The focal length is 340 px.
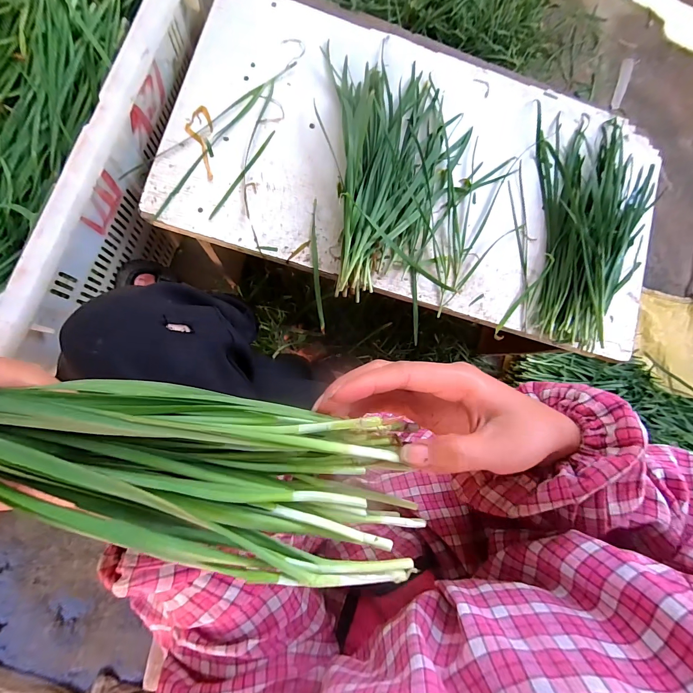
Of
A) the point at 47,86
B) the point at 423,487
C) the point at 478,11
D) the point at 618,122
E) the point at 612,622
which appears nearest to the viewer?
the point at 612,622

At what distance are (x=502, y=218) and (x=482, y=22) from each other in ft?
1.837

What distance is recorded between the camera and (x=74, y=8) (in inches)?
15.66

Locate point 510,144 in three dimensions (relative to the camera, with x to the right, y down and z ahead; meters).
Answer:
(0.245, -0.302, 0.506)

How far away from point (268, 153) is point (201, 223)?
13.4 centimetres

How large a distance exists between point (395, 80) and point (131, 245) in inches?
18.02

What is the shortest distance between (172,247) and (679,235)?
3.786ft

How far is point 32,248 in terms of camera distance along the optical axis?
13.47 inches

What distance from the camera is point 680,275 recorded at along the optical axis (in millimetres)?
813

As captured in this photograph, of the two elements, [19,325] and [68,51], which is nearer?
[19,325]

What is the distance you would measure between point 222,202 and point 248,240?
0.197ft

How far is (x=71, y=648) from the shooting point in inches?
22.96

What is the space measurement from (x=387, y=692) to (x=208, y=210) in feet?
1.591

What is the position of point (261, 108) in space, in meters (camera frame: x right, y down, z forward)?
(-0.116, -0.326, 0.462)

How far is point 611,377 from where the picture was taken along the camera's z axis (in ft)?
2.390

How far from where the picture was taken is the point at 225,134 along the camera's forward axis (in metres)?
0.453

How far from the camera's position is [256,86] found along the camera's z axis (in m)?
0.466

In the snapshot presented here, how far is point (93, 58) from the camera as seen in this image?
1.367ft

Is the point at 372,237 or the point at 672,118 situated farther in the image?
the point at 672,118

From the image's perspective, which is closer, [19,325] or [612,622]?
[612,622]

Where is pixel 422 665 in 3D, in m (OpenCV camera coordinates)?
(0.035, 0.148, 0.157)

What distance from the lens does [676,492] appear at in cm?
22.2

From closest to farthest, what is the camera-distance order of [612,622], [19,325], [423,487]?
[612,622] → [423,487] → [19,325]
